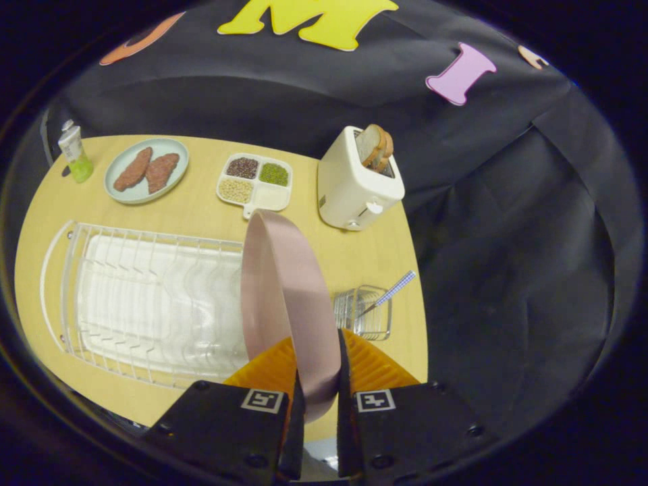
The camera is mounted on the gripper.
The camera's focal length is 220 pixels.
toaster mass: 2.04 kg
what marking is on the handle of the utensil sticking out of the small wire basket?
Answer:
blue and white check pattern
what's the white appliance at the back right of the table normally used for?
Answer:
toasting bread
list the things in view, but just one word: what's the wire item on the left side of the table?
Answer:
rack
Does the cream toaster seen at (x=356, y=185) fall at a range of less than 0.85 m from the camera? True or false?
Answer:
True
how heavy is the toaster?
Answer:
2.04 kg
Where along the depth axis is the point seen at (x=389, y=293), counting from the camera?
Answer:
I'd say 0.346 m.
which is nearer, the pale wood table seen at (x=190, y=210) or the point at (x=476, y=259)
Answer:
The pale wood table seen at (x=190, y=210) sits closer.
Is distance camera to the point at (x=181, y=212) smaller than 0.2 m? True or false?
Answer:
False
